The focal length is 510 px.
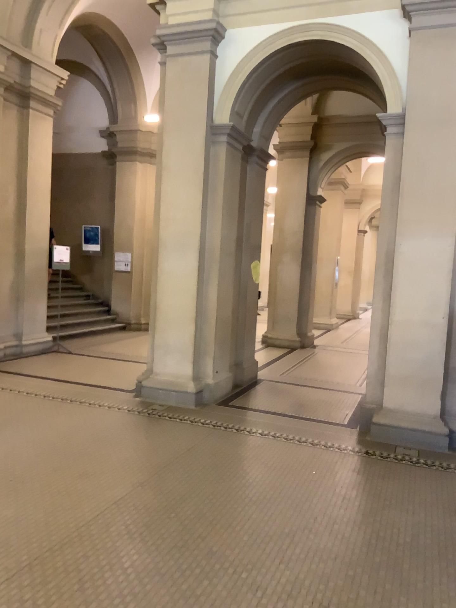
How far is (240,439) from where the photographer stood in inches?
183

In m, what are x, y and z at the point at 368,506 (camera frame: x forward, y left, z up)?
(3.52, -0.97, -1.44)

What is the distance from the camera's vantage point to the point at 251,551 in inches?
114

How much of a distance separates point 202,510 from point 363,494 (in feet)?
4.01

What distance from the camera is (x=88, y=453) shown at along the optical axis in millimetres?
4148

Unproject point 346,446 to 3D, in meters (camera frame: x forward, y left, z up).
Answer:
(4.61, -1.08, -1.35)

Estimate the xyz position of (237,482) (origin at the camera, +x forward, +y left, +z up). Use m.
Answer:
(3.77, -0.08, -1.37)

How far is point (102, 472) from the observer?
380cm

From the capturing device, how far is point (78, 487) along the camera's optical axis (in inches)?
140

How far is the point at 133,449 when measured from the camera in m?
4.30

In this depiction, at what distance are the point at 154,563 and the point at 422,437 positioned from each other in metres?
2.91

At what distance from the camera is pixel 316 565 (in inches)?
110

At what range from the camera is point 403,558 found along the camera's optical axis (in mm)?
2910

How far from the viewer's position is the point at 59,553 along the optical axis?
2.75 metres
